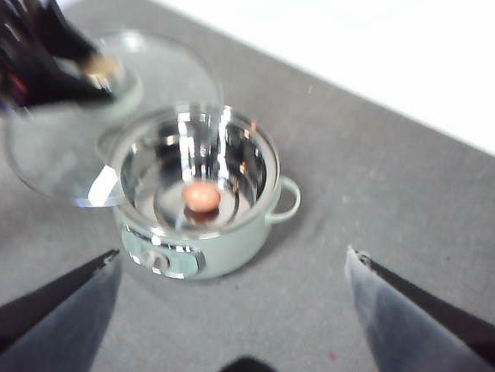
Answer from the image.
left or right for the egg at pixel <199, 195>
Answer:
Left.
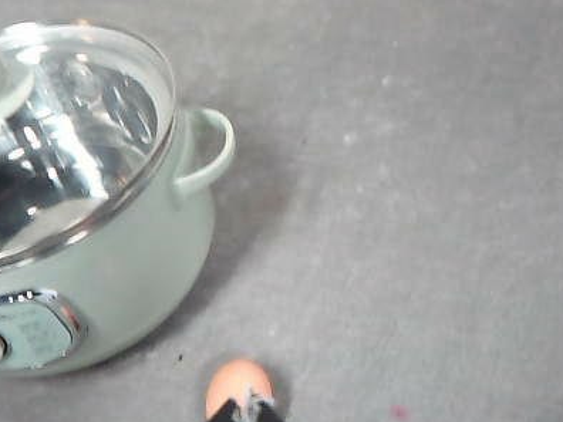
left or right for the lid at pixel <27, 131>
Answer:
Left.
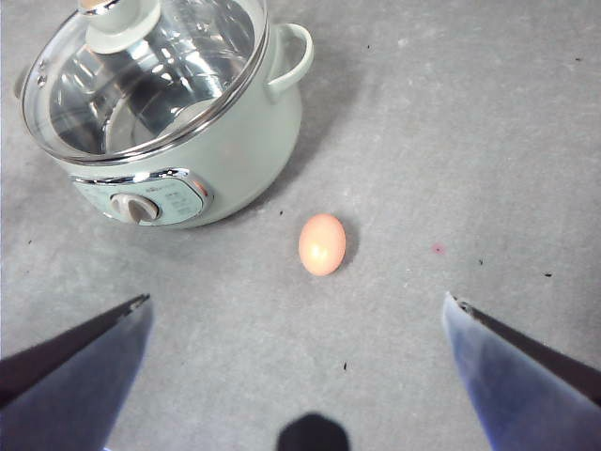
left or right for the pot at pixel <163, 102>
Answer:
Left.
